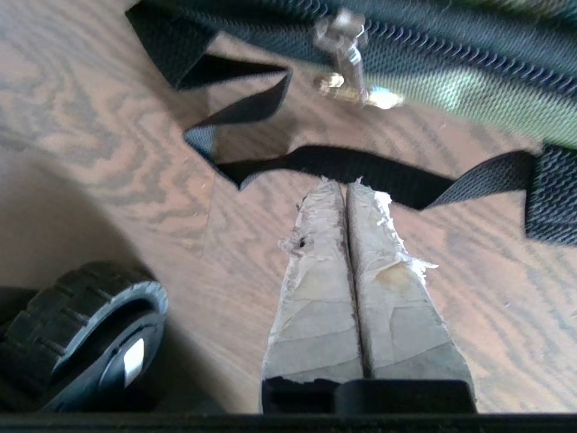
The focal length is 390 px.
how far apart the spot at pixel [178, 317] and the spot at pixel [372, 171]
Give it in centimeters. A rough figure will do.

The 3D distance between the spot at pixel [178, 317] and the spot at pixel [372, 171] comes to 28 cm.

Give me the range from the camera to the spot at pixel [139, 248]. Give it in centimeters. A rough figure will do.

The camera sees the spot at pixel [139, 248] at a depth of 39 cm.

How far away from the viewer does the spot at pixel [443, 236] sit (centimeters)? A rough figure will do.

The camera sees the spot at pixel [443, 236] at a depth of 25 cm.

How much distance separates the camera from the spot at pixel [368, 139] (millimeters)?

Looking through the camera, the spot at pixel [368, 139] is about 247 mm away.

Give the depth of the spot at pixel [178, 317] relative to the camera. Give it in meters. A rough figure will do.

Relative to the camera, the spot at pixel [178, 317] sits at a depth of 0.42 m.

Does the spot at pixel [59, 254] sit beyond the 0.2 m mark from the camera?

yep

